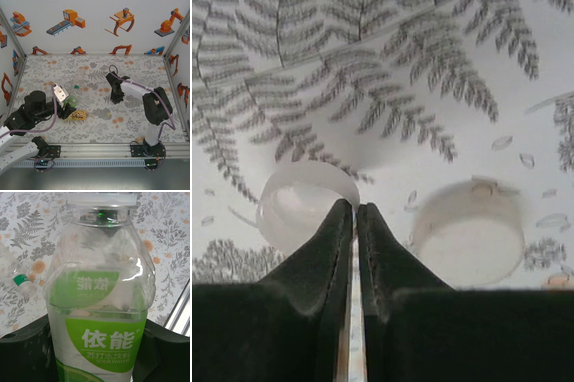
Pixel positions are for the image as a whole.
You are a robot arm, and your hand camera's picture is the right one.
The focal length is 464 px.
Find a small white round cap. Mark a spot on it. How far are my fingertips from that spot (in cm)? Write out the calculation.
Where the fingertips would meet: at (355, 210), depth ≈ 14.9 cm
Small white round cap: at (303, 203), depth ≈ 13.9 cm
Forward = object depth - fingertip depth = 13.9 - 14.9 = -1.0 cm
Right of the fingertips ≈ -1.6 cm
Down from the fingertips ≈ -0.3 cm
Total distance = √(forward² + right² + down²) = √((-1.0)² + (-1.6)² + (-0.3)²) = 1.9 cm
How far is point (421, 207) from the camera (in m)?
0.17
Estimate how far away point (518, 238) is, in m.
0.16
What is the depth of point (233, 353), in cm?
3.2
